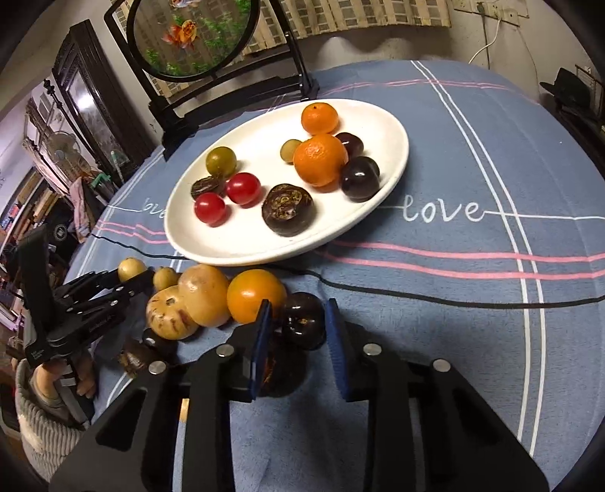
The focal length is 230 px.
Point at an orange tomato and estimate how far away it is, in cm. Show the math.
Position in the image: (253, 286)
Edge pixels: (226, 300), (285, 289)
Span in pixels = sqrt((285 - 226)^2 + (300 - 289)^2) = 60 px
Physical span: about 3.7 cm
Depth = focal length * physical span / span in pixels = 230 * 3.7 / 60 = 14.2 cm
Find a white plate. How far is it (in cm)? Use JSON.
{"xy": [242, 241], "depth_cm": 19.1}
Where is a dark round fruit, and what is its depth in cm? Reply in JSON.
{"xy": [360, 183], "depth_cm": 15.7}
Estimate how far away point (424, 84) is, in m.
0.262
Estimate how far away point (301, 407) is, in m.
0.107
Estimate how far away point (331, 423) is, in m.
0.096
